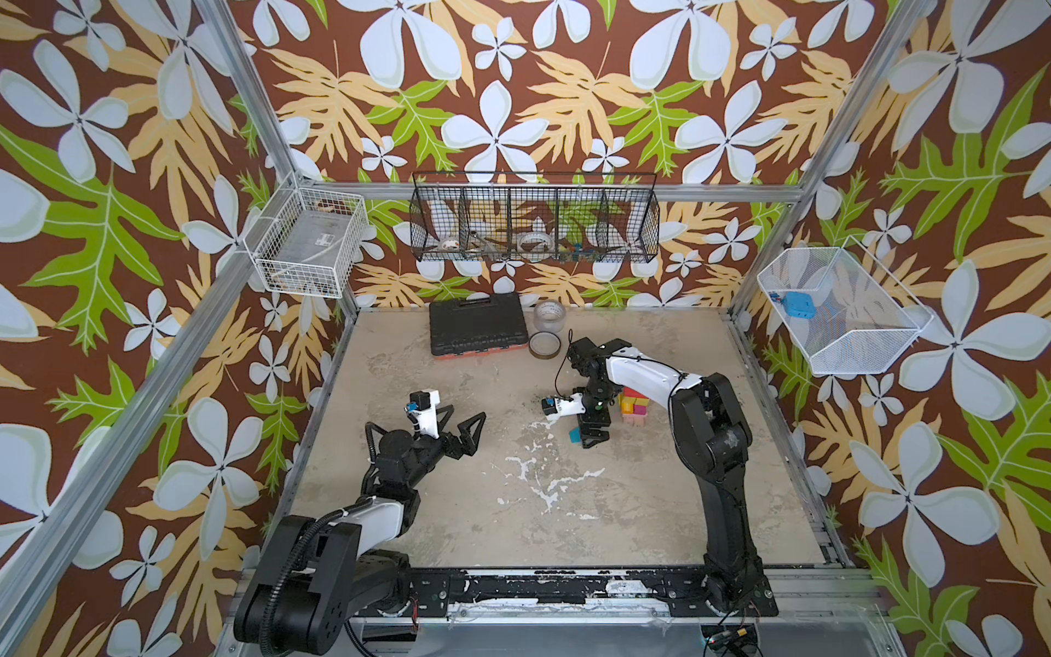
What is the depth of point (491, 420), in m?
0.994
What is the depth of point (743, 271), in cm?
116.0
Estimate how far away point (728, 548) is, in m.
0.628
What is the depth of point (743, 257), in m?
1.121
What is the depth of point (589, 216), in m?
0.981
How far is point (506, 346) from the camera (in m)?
1.100
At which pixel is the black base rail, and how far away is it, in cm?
(688, 592), 75.6 cm
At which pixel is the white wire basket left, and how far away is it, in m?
(309, 242), 0.876 m
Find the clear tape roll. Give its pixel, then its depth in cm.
(549, 315), 121.3 cm
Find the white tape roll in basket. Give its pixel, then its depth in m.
(530, 241), 0.998 m
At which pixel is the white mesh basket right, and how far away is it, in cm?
(864, 317), 78.4 cm
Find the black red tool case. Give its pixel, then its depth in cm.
(480, 325), 114.6 cm
